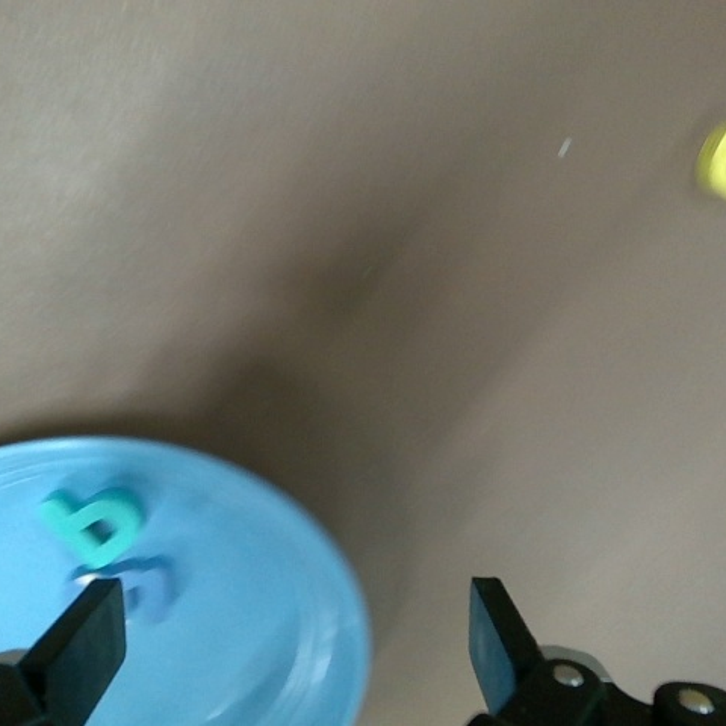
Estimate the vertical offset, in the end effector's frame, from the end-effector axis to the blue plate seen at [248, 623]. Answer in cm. Down 4.3 cm
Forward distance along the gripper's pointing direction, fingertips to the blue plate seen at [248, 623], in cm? 6.1 cm
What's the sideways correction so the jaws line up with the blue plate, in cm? Left 2.4 cm
